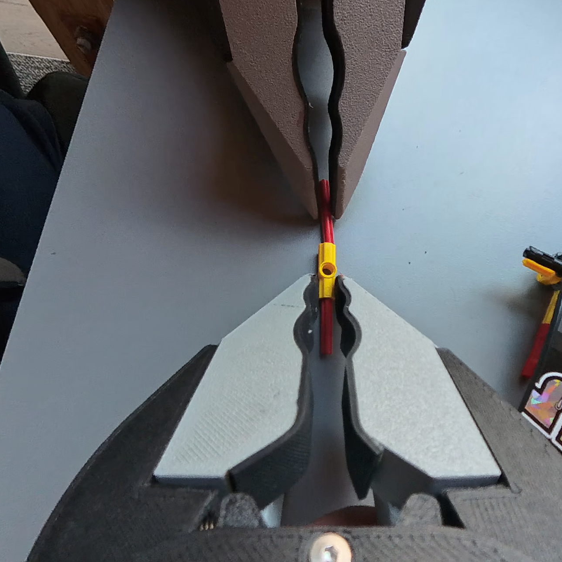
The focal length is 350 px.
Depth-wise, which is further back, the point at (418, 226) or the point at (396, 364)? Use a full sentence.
Between the point at (418, 226) and the point at (396, 364), the greater distance from the camera belongs to the point at (418, 226).
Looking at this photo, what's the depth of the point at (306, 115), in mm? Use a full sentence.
The distance from the camera to the point at (306, 115) comes out to 138 mm.
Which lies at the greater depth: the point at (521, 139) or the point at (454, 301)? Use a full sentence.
When the point at (521, 139) and the point at (454, 301) are compared by camera distance, the farther is the point at (521, 139).
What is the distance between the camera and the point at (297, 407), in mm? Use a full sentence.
The estimated depth of the point at (297, 407) from the camera is 75 mm.
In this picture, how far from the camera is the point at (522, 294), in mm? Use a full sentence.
The range from the camera to the point at (522, 294) is 147 mm.
